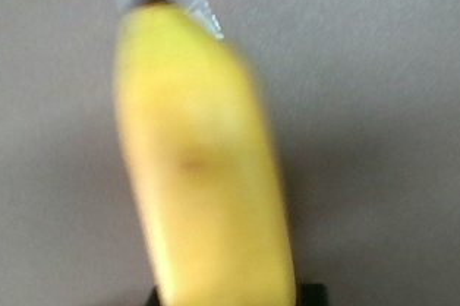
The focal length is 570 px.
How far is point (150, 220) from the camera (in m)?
0.131
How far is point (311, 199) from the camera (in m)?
0.162
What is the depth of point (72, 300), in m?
0.162
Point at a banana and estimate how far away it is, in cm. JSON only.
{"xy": [198, 148], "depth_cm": 12.7}
